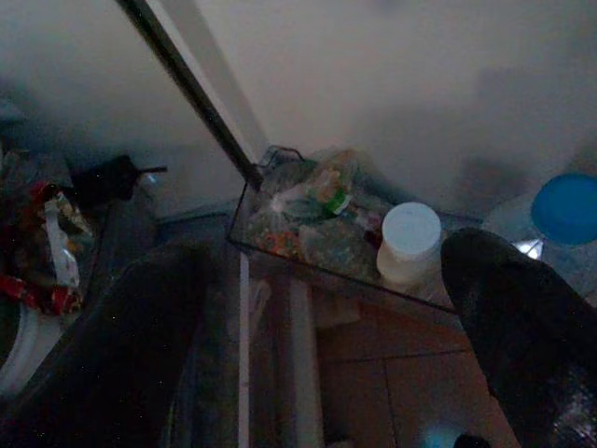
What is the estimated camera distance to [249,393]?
388mm

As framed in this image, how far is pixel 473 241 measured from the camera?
8.9 centimetres

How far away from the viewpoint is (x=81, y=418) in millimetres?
54

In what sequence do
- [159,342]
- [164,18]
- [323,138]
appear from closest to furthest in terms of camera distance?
1. [159,342]
2. [164,18]
3. [323,138]

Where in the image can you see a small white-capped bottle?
(409, 242)

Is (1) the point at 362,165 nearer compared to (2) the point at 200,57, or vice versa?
(2) the point at 200,57

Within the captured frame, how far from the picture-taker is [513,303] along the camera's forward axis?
6.9cm

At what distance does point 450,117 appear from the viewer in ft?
0.981

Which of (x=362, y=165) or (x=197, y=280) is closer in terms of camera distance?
(x=197, y=280)

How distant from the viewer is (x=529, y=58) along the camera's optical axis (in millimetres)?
237

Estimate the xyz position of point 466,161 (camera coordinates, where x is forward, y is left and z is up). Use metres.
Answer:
(0.354, -0.154, 0.061)

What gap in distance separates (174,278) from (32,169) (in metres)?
0.360

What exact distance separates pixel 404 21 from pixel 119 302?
0.787 ft

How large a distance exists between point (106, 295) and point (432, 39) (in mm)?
247

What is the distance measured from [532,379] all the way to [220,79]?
0.986 ft

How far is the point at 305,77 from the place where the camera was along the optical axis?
29.9 cm

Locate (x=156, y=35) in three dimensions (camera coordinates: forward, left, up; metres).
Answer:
(0.271, 0.105, 0.138)

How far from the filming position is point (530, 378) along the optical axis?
0.065 metres
